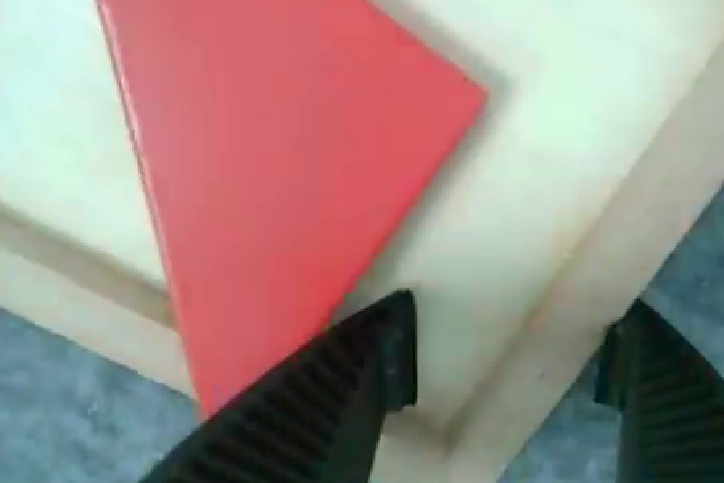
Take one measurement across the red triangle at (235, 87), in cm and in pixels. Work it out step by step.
Actual size ≈ 4.4 cm
Edges: (127, 115), (419, 41)
Size in pixels = √((419 - 127)² + (115 - 41)²) = 301 px
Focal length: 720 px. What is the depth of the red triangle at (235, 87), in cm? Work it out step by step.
Depth = focal length × actual size / size in pixels = 720 × 4.4 / 301 = 10.5 cm
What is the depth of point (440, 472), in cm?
12.8
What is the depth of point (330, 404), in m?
0.096
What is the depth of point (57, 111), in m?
0.112
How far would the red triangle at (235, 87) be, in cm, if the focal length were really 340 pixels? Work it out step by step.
Depth = focal length × actual size / size in pixels = 340 × 4.4 / 301 = 5.0 cm
